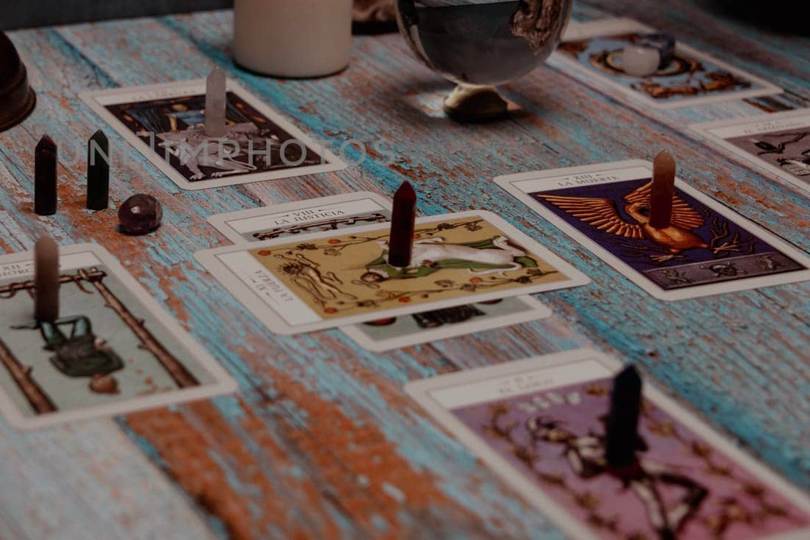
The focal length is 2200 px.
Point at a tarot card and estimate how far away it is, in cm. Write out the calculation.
Location: (379, 285)
Edges: (221, 281), (572, 267)
Size in the image = √((572 − 221)² + (281 − 267)²) = 351 px
Physical size ≈ 12.4 cm
Depth = focal length × physical size / size in the image = 2200 × 12.4 / 351 = 77.7 cm
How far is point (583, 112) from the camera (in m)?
0.92
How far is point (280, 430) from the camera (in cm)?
68.9
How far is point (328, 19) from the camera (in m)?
0.94
